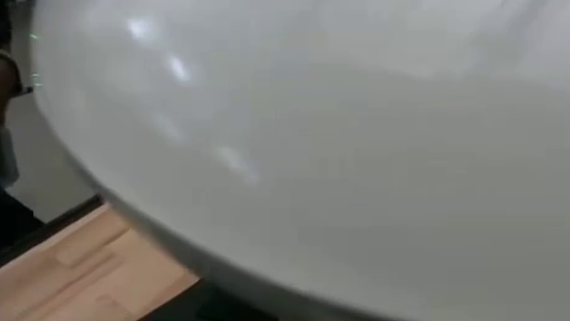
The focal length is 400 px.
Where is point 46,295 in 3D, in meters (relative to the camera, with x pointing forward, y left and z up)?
(0.378, 0.222, -0.126)

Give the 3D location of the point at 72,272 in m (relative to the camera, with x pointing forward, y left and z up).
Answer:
(0.404, 0.211, -0.112)

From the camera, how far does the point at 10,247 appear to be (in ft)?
1.374

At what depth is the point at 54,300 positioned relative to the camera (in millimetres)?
374

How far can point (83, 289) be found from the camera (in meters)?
0.387

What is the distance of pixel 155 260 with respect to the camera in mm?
429

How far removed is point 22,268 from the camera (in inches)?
15.75

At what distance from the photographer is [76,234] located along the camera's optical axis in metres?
0.446

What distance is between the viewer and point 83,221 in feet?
1.518

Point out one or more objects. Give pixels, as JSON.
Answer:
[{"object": "lightbulb", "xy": [408, 135]}]

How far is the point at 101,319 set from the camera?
0.364 metres
